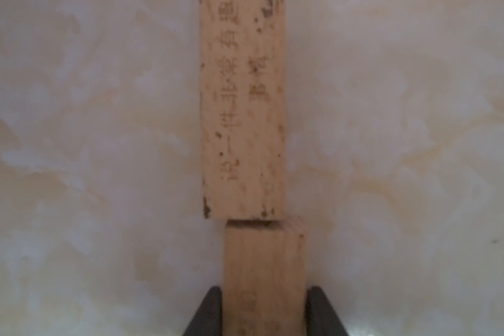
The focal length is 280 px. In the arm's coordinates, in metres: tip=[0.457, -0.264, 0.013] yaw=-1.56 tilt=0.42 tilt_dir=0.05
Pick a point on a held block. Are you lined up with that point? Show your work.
Held block: at (265, 262)
Spot straight below the gripper: (265, 300)
Gap right in the picture ≈ 0.000 m
Gap up in the picture ≈ 0.019 m
Picture right, in the arm's axes = (cos(yaw), sin(yaw)) = (cos(-1.56), sin(-1.56)) = (0.011, -1.000)
Picture up, in the arm's axes = (-sin(yaw), cos(yaw)) = (1.000, 0.011)
Move = gap right × picture right + gap up × picture up = 0.000 × (0.011, -1.000) + 0.019 × (1.000, 0.011) = (0.019, 0.000) m
Goal = tip + move = (0.457, -0.264) + (0.019, 0.000) = (0.476, -0.264) m
Distance to move = √(0.019² + 0.000²) = 0.019 m
Lined up (within 0.02 m)? 0.019 < 0.02, so yes
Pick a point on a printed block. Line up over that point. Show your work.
Printed block: at (242, 74)
Spot straight below the gripper: (265, 300)
Gap right in the picture ≈ -0.005 m
Gap up in the picture ≈ 0.068 m
Picture right, in the arm's axes = (cos(yaw), sin(yaw)) = (cos(-1.56), sin(-1.56)) = (0.011, -1.000)
Picture up, in the arm's axes = (-sin(yaw), cos(yaw)) = (1.000, 0.011)
Move = gap right × picture right + gap up × picture up = -0.005 × (0.011, -1.000) + 0.068 × (1.000, 0.011) = (0.068, 0.006) m
Goal = tip + move = (0.457, -0.264) + (0.068, 0.006) = (0.525, -0.258) m
Distance to move = √(0.068² + 0.006²) = 0.068 m
Lined up before moving (within 0.02 m)? 0.068 ≥ 0.02, so no
